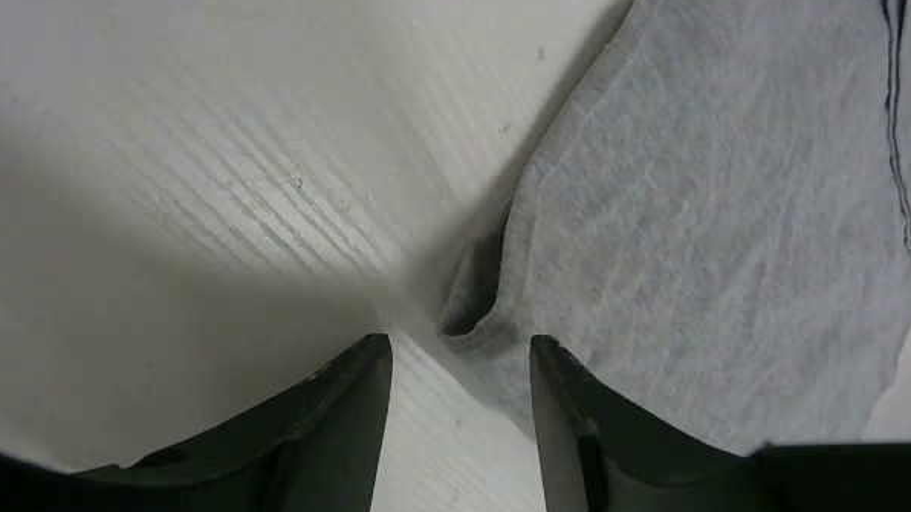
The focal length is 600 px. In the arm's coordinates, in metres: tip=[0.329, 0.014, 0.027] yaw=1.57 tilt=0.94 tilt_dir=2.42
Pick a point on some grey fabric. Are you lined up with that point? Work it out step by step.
Grey fabric: at (716, 231)
Going straight down, the gripper lands at: (415, 333)
Gap right in the picture: about 0.156 m
Gap up in the picture: about 0.013 m
Picture right, in the arm's axes = (cos(yaw), sin(yaw)) = (cos(1.57), sin(1.57)) = (0.001, 1.000)
Picture up, in the arm's axes = (-sin(yaw), cos(yaw)) = (-1.000, 0.001)
Move = gap right * picture right + gap up * picture up = 0.156 * (0.001, 1.000) + 0.013 * (-1.000, 0.001) = (-0.013, 0.156) m
Goal = tip + move = (0.329, 0.014) + (-0.013, 0.156) = (0.316, 0.170) m
Distance to move = sqrt((-0.013)^2 + 0.156^2) = 0.157 m
Lined up (within 0.02 m)? 0.157 >= 0.02, so no
